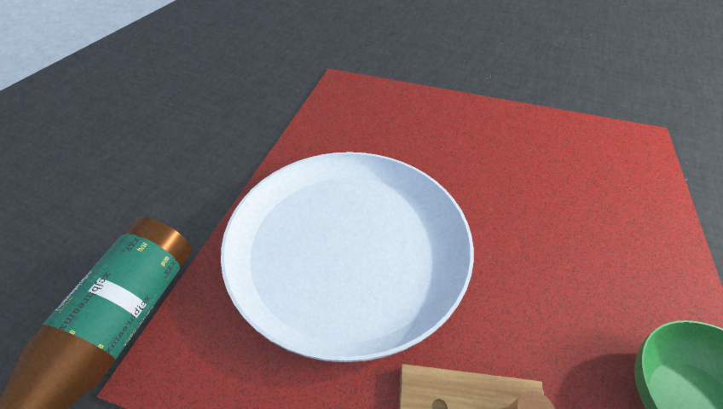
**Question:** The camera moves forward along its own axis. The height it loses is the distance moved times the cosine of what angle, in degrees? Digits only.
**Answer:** 41

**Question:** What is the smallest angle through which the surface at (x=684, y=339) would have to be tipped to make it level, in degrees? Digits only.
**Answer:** 53

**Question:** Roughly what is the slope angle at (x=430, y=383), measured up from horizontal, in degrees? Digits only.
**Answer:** 0

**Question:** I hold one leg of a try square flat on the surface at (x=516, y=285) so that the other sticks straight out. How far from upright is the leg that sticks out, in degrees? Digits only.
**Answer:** 0

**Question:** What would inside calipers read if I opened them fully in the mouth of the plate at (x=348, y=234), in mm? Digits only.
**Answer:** 178

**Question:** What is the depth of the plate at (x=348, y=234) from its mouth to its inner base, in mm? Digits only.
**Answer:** 16

